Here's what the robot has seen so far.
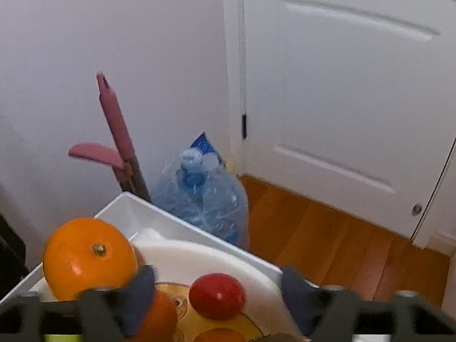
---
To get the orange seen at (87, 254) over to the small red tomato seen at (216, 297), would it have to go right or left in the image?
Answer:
right
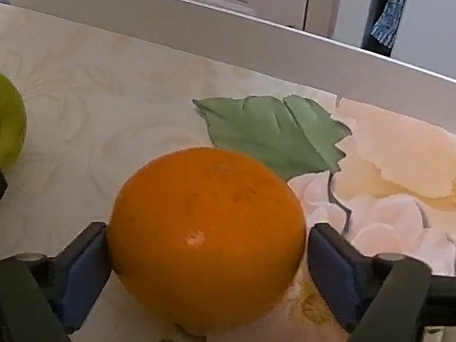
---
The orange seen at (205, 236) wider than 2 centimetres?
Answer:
yep
